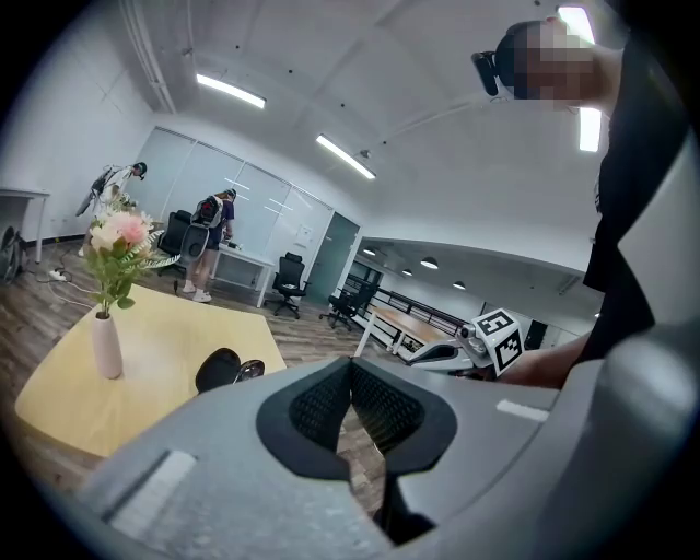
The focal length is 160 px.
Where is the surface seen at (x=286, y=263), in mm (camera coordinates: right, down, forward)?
(-1219, -275, 3052)

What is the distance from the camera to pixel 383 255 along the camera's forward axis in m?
5.812

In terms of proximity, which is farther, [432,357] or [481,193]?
[481,193]

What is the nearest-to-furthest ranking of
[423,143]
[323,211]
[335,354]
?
[335,354] < [423,143] < [323,211]

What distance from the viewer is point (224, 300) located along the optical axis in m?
2.186

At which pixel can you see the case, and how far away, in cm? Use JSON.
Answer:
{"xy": [226, 370], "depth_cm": 31.6}

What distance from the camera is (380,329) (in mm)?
3652

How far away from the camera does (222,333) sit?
0.474 meters

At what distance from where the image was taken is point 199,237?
5.237ft

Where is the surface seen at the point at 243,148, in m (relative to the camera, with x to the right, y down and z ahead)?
(-2.144, -2.616, 2.487)

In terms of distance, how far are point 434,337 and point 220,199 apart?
3.209m

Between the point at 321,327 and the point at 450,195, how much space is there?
349.5cm

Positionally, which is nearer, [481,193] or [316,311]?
[481,193]

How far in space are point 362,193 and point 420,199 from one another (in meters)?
1.642

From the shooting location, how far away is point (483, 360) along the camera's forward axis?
0.640 feet

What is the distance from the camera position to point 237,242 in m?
2.920

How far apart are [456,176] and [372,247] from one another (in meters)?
3.376

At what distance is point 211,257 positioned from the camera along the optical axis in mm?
1836
